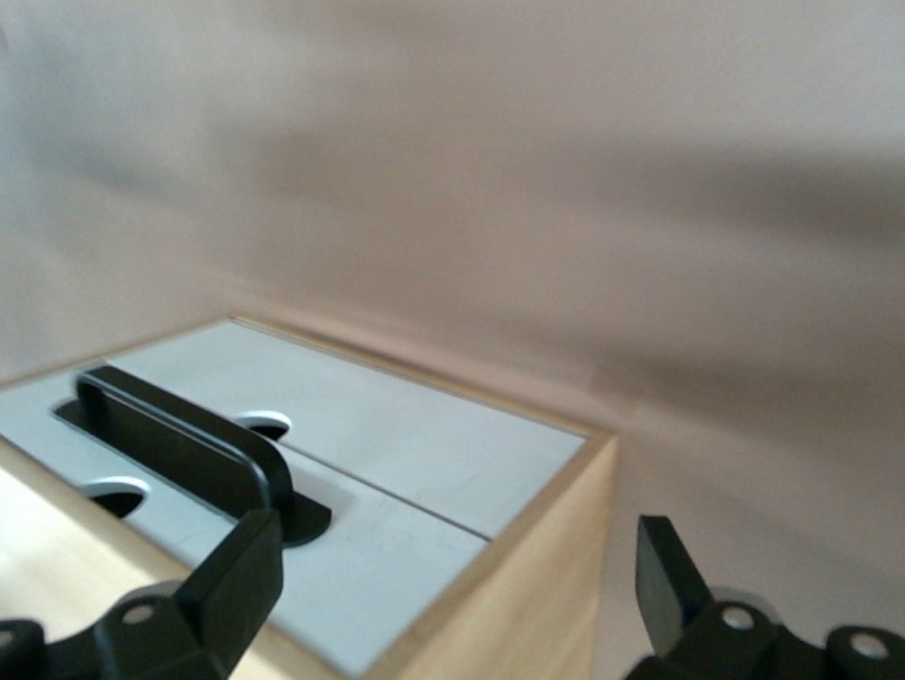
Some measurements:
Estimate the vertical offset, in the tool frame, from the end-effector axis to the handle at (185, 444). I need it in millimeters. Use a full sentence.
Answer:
For the arm to point straight at the handle at (185, 444), its up/down shift in the tool frame is 23 millimeters down.
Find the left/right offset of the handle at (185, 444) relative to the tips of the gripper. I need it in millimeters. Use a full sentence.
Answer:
Measured left/right from the fingertips, the handle at (185, 444) sits 145 millimeters left.
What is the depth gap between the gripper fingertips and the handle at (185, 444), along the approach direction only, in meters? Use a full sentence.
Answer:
Projected onto the approach axis, the distance from the fingertips to the handle at (185, 444) comes to 0.131 meters.
